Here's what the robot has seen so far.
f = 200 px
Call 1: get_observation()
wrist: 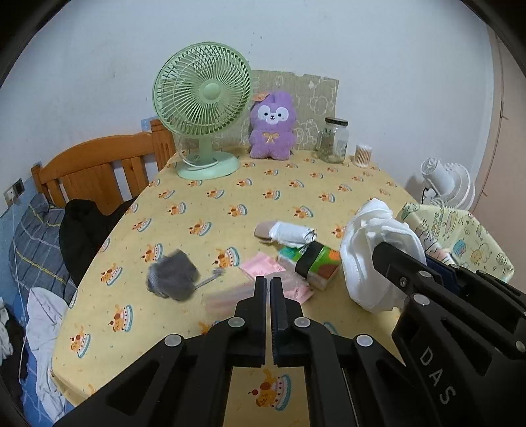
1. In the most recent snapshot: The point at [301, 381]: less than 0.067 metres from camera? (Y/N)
N.
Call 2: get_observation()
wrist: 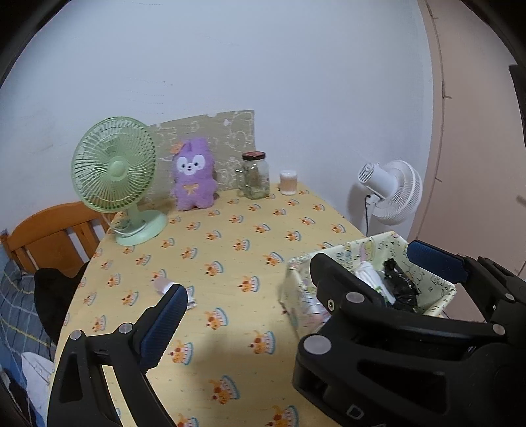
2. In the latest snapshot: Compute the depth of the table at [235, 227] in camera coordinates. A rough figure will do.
0.50 metres or so.
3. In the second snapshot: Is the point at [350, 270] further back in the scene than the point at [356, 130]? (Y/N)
N.
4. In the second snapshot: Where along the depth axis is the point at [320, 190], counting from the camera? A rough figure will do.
That's 0.83 metres.
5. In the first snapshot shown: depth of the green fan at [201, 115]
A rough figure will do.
The camera is 0.34 metres from the green fan at [201, 115].
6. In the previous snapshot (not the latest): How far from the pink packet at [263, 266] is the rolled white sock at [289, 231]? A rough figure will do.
Somewhere around 0.06 metres.
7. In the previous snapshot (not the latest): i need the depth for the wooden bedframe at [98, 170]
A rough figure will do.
It's 0.60 metres away.
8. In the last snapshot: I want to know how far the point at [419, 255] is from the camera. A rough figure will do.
About 0.12 metres.
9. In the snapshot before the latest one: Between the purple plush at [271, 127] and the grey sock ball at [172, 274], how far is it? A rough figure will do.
It's about 0.48 metres.
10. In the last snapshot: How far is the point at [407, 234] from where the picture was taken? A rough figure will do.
Estimated at 1.16 metres.
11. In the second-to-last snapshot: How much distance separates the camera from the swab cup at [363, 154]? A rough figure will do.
I'd say 0.57 metres.
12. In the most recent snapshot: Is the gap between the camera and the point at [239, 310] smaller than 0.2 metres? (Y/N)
N.
